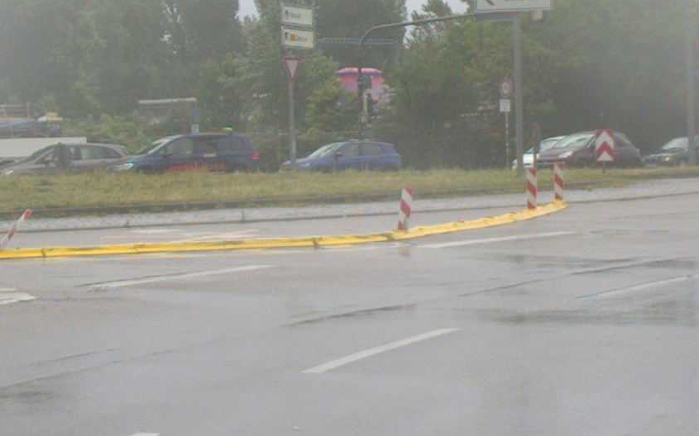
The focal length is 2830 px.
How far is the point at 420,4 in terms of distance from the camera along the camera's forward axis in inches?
1790

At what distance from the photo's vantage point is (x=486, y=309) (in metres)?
45.6

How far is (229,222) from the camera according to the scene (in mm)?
33386

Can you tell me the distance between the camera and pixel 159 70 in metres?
35.0

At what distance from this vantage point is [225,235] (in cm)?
3062

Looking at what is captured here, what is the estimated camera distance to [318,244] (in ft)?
94.4

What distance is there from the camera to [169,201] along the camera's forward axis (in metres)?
35.4
